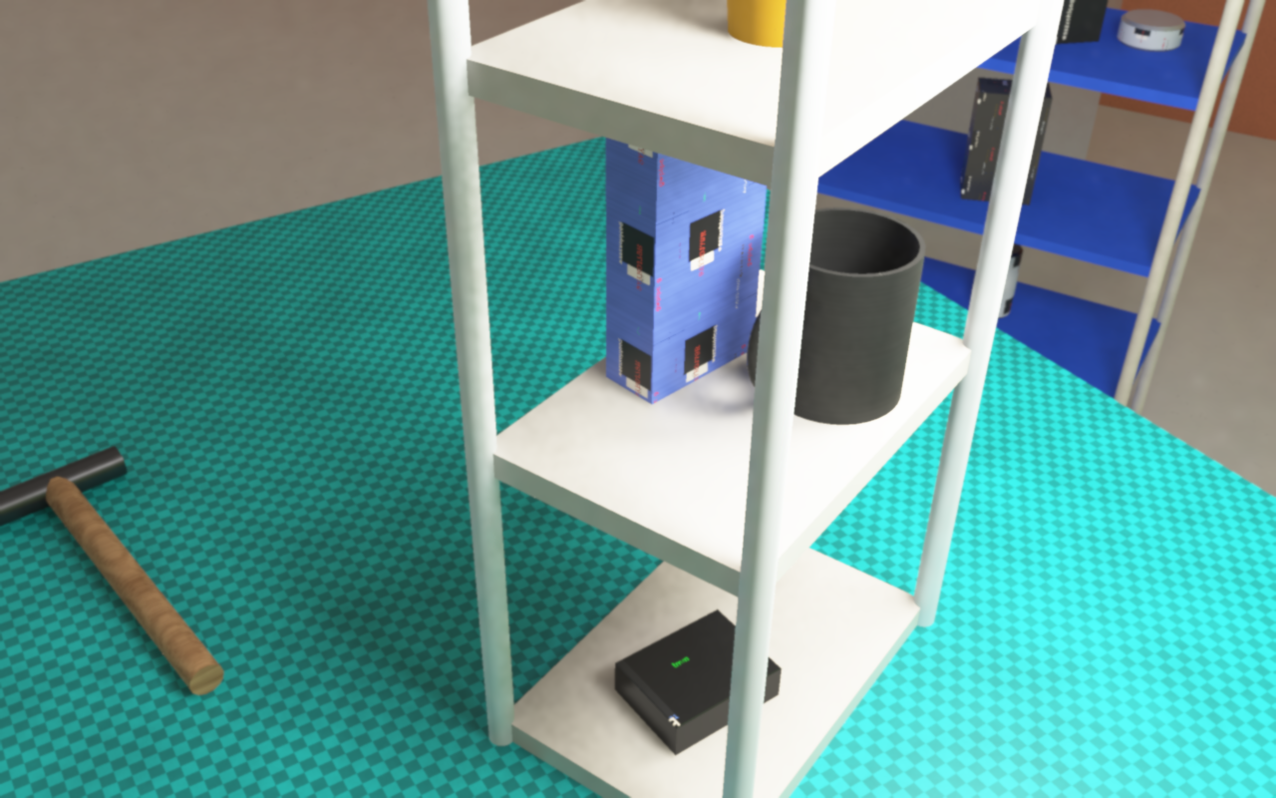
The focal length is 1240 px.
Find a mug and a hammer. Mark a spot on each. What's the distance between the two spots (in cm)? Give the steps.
Mug: pixel (854, 316), depth: about 68.4 cm
Hammer: pixel (114, 558), depth: about 94.7 cm
Gap in the image plane: about 54.4 cm
Depth gap = 94.7 - 68.4 = 26.3 cm
Distance = sqrt(gap in the image plane^2 + depth gap^2) = sqrt(54.4^2 + 26.3^2) = 60.4 cm
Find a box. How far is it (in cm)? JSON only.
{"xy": [677, 269], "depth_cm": 70.1}
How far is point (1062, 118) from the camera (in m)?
2.815
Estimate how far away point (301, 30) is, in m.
3.995
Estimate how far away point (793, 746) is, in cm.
81.8
